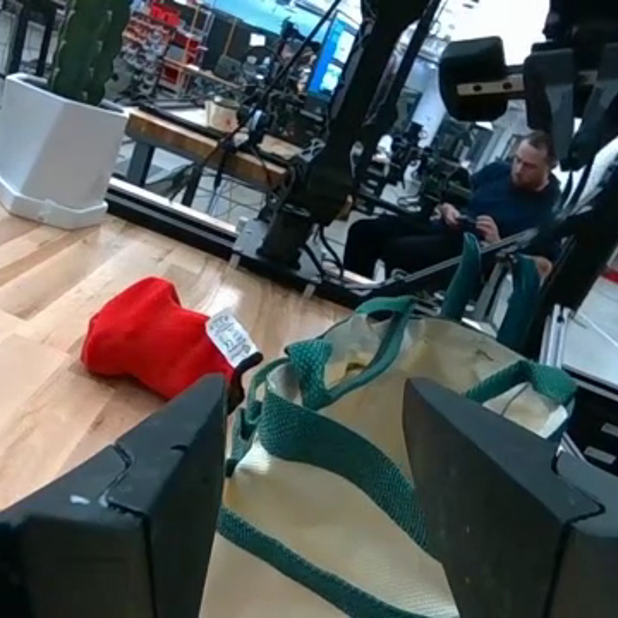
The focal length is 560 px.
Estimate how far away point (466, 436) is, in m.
0.08
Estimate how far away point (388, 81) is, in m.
0.71
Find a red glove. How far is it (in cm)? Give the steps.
Position in the image: (150, 344)
Endpoints: (148, 386), (178, 298)
Apparent size = √((178 − 148)² + (386 − 298)²) = 93 px
Real size ≈ 7.1 cm
Depth = focal length × real size / apparent size = 560 × 7.1 / 93 = 42.8 cm
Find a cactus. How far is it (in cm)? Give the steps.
Position in the image: (74, 74)
Endpoints: (58, 39), (116, 55)
Apparent size = √((116 − 58)² + (55 − 39)²) = 60 px
Real size ≈ 6.1 cm
Depth = focal length × real size / apparent size = 560 × 6.1 / 60 = 56.9 cm
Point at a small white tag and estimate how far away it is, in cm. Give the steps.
Position in the image: (225, 332)
Endpoints: (214, 316), (245, 357)
Apparent size = √((245 − 214)² + (357 − 316)²) = 51 px
Real size ≈ 3.7 cm
Depth = focal length × real size / apparent size = 560 × 3.7 / 51 = 40.6 cm
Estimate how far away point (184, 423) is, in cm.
8.3
